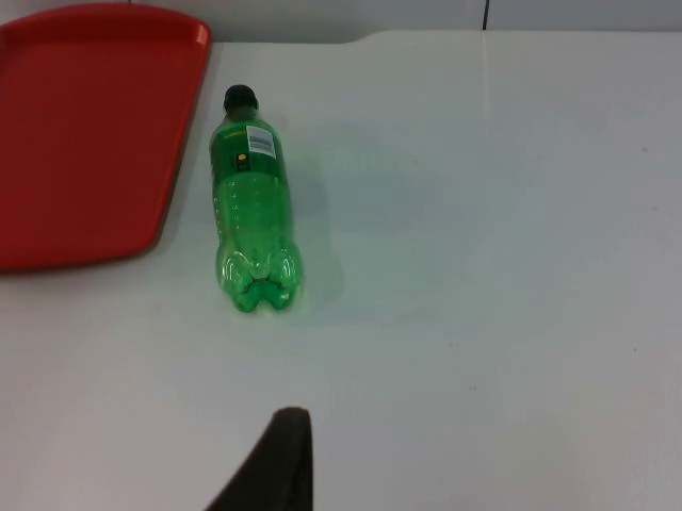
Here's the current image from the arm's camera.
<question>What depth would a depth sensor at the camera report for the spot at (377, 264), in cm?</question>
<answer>50.8 cm</answer>
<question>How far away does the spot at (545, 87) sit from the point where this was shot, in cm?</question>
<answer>64.7 cm</answer>
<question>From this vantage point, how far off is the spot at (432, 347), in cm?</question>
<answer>45.7 cm</answer>
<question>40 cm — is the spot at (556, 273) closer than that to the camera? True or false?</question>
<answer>False</answer>
